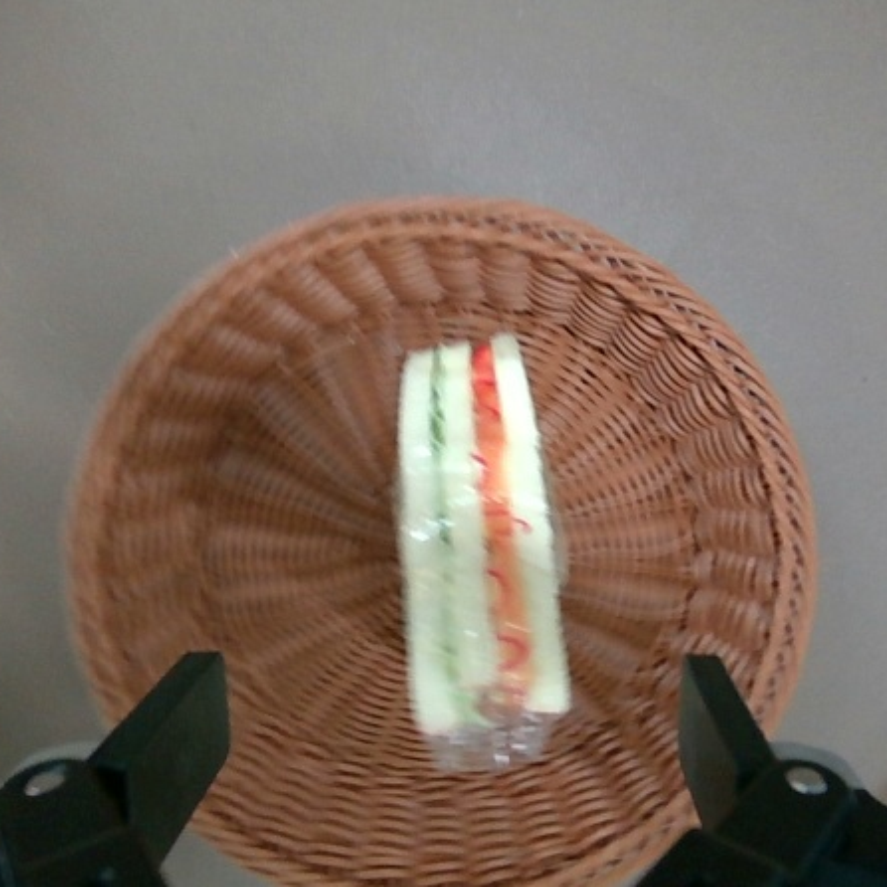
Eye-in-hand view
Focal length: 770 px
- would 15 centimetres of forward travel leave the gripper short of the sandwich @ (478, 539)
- no
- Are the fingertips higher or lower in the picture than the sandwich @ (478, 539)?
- lower
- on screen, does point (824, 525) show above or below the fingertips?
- above
